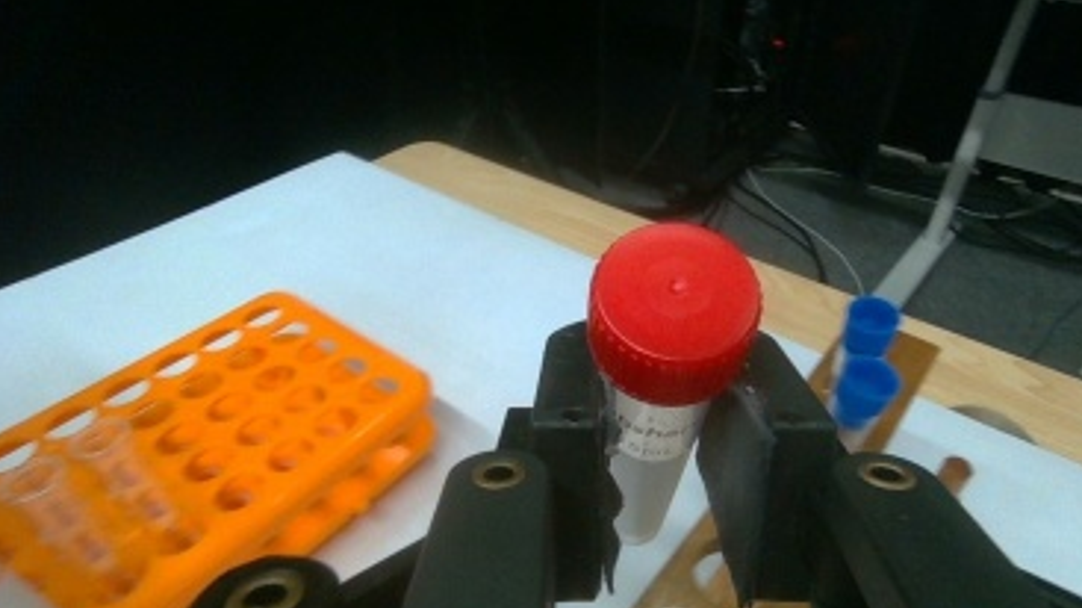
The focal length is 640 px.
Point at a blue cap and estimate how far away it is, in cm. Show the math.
Location: (871, 320)
Edge pixels: (848, 322), (895, 329)
Apparent size = √((895 − 848)² + (329 − 322)²) = 48 px
True size ≈ 1.4 cm
Depth = focal length × true size / apparent size = 640 × 1.4 / 48 = 18.7 cm
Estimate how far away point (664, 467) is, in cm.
9.8
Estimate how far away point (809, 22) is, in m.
1.83
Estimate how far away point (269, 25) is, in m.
1.12
